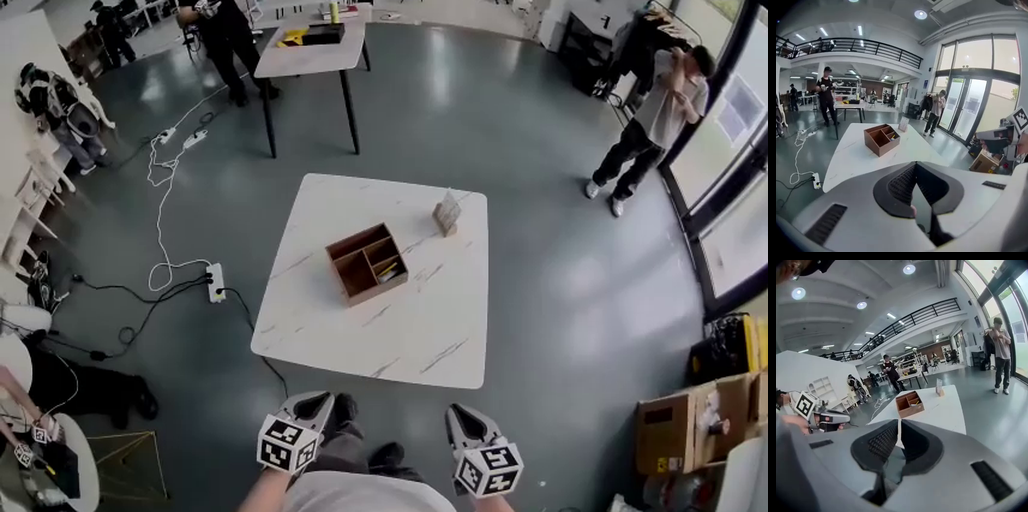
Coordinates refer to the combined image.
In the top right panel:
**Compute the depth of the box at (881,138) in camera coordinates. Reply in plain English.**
I'd estimate 0.52 metres.

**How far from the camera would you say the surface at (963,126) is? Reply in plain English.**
Around 2.11 metres.

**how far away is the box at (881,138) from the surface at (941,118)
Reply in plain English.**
Roughly 3.17 metres in a straight line.

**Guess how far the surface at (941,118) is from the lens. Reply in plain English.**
It's 3.02 metres away.

